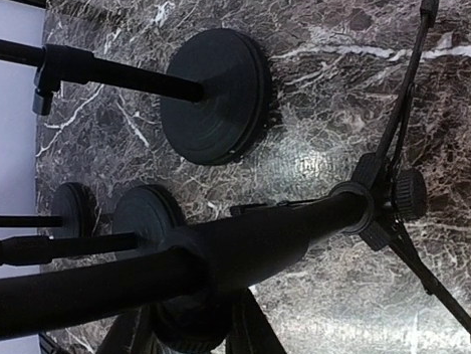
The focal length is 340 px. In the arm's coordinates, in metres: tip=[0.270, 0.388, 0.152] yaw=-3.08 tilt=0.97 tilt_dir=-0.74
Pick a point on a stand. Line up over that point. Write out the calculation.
Stand: pixel (215, 91)
Where the gripper would land: (353, 239)
Offset right in the image ≈ -0.094 m
Offset up in the image ≈ 0.109 m
Image right, in the arm's axes = (cos(yaw), sin(yaw)) = (cos(-3.08), sin(-3.08)) = (-0.998, -0.062)
Image up, in the arm's axes = (-sin(yaw), cos(yaw)) = (0.062, -0.998)
Move = offset right * image right + offset up * image up = -0.094 * (-0.998, -0.062) + 0.109 * (0.062, -0.998) = (0.101, -0.103) m
Goal = tip + move = (0.270, 0.388) + (0.101, -0.103) = (0.371, 0.285) m
Distance to move = sqrt(0.101^2 + (-0.103)^2) = 0.144 m
Already lined up (within 0.02 m)? 0.144 >= 0.02, so no
